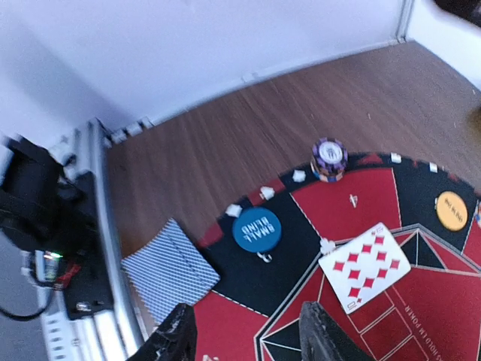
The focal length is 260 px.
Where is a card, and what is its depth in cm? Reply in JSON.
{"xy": [364, 266], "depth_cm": 22.1}
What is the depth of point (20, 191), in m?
0.151
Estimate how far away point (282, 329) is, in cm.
20.3
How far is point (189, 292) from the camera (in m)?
0.225
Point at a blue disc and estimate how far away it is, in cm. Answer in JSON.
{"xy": [256, 229], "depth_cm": 25.6}
